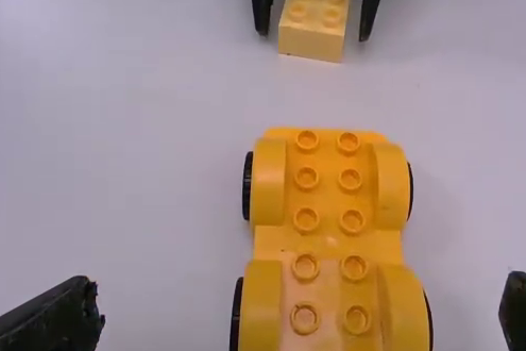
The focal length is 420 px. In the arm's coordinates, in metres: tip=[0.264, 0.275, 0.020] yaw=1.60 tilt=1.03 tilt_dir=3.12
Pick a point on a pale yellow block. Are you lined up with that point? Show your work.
Pale yellow block: at (312, 21)
Spot straight below the gripper: (291, 327)
Error right in the image: about 0.010 m
Error up in the image: about 0.139 m
Image right, in the arm's axes = (cos(yaw), sin(yaw)) = (cos(1.60), sin(1.60)) = (-0.029, 1.000)
Image up, in the arm's axes = (-sin(yaw), cos(yaw)) = (-1.000, -0.029)
Move = error right * image right + error up * image up = 0.010 * (-0.029, 1.000) + 0.139 * (-1.000, -0.029) = (-0.139, 0.006) m
Target = tip + move = (0.264, 0.275) + (-0.139, 0.006) = (0.125, 0.281) m
Length of the move = sqrt((-0.139)^2 + 0.006^2) = 0.139 m
Lined up (within 0.02 m)? 0.139 >= 0.02, so no
